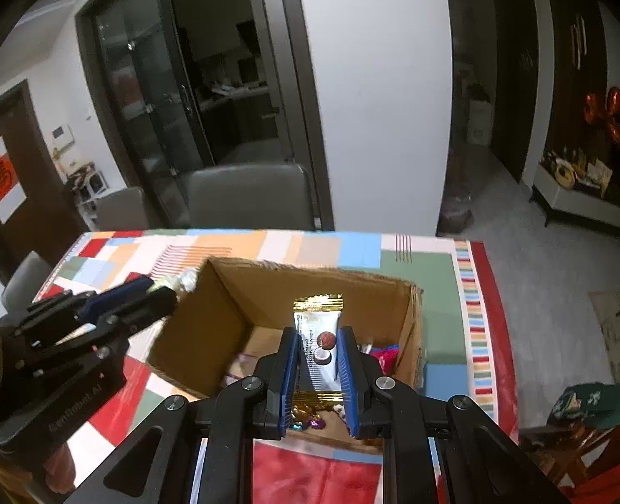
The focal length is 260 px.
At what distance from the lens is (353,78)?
0.905 metres

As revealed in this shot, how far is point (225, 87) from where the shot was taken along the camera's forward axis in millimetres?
2866

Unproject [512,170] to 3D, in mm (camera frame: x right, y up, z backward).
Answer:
(2073, 878, -1952)

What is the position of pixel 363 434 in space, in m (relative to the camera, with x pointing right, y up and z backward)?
(0.016, -0.056, -0.064)

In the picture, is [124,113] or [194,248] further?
[124,113]

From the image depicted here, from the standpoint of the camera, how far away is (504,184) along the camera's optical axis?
6.072 ft

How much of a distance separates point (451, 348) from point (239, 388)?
1.085 feet

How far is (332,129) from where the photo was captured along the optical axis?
1.102 meters

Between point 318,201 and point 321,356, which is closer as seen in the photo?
point 321,356

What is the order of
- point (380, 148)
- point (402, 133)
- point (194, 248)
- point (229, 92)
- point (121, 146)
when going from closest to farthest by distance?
point (194, 248), point (402, 133), point (380, 148), point (121, 146), point (229, 92)

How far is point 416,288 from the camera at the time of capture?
21.2 centimetres

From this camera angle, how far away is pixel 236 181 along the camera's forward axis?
610 mm

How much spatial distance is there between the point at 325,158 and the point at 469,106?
2.435 m

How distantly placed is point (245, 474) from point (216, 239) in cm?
56.9

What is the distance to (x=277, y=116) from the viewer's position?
1359 millimetres

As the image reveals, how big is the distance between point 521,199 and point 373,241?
2.149m

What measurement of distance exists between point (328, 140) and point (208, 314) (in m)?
1.074

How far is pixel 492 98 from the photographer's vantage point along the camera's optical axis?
207.1 cm

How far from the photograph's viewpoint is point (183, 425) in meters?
0.057

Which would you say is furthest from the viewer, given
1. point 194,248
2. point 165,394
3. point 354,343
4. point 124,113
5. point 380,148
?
point 124,113

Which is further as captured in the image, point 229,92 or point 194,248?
point 229,92

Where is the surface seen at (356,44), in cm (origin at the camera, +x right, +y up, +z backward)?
(18.2, 85.0, -78.9)

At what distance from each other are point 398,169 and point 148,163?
1.711m
